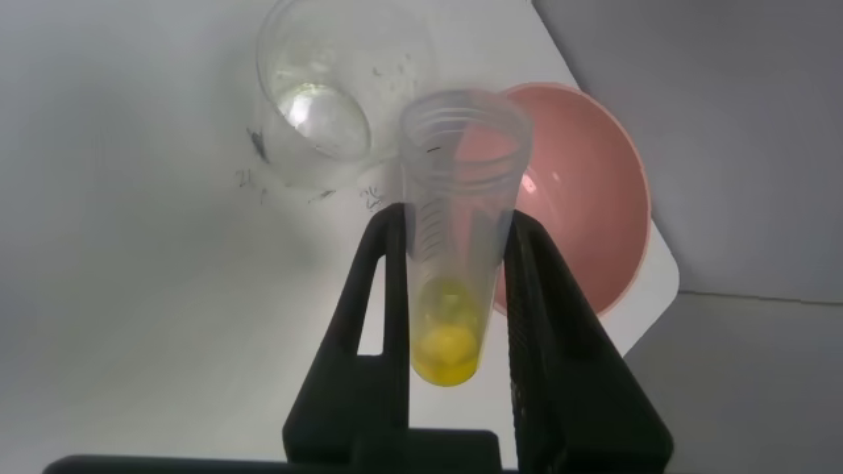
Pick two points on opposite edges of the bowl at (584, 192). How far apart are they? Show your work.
Actual size ≈ 14.2 cm
Edge pixels: (510, 89), (640, 262)
Apparent size = √((640 - 510)² + (262 - 89)²) = 216 px
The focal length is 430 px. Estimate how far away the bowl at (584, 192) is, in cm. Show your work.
Depth = focal length · actual size / apparent size = 430 · 14.2 / 216 = 28.3 cm
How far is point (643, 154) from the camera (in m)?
0.354
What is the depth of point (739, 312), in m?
0.373
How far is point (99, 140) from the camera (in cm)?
23.5
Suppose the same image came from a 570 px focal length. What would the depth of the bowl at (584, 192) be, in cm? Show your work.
Depth = focal length · actual size / apparent size = 570 · 14.2 / 216 = 37.5 cm
